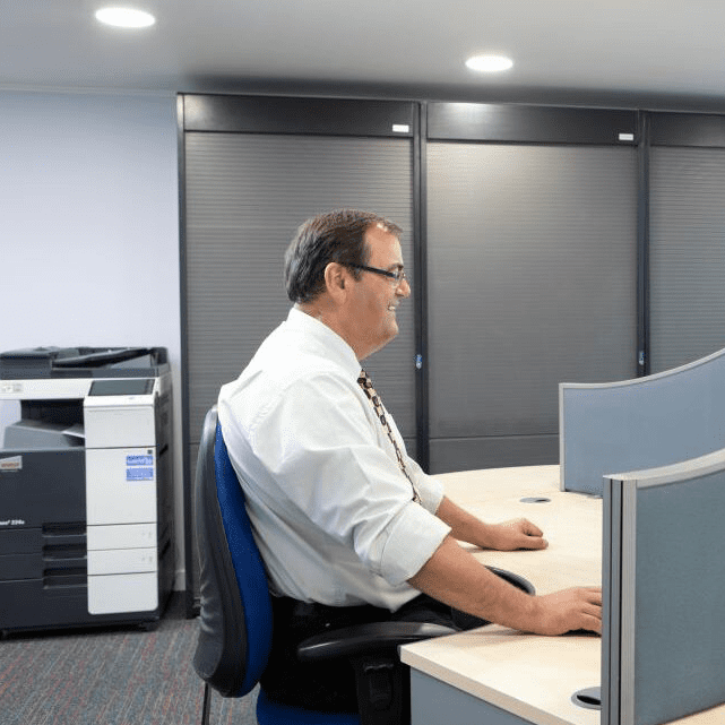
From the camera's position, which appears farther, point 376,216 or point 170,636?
point 170,636

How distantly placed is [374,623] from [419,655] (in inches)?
7.7

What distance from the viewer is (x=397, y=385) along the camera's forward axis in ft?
12.7

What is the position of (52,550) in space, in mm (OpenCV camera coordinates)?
(-1166, 707, 3525)

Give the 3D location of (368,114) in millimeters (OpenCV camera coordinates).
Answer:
(23, -1003, 3793)

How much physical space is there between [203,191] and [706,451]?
2310 mm

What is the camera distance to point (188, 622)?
3715 mm

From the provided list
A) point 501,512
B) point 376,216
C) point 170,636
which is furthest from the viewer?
point 170,636

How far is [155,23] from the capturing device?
3.11m

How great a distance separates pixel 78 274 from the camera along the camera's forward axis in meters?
4.11

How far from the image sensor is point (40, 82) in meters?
3.90

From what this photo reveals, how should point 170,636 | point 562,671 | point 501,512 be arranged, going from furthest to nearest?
point 170,636
point 501,512
point 562,671

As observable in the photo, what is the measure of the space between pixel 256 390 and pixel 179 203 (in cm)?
240

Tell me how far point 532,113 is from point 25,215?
7.29 ft

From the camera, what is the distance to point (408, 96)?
4.10 meters

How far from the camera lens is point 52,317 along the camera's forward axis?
4105 mm

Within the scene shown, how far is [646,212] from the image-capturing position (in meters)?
4.03

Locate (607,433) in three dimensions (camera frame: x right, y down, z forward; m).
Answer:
(0.60, 0.18, 2.30)

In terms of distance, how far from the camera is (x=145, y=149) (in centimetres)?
414

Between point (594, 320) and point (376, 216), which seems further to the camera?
point (594, 320)

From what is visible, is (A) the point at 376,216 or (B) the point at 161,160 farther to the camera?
(B) the point at 161,160

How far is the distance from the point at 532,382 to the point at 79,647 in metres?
2.07

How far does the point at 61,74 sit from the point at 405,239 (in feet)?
5.05
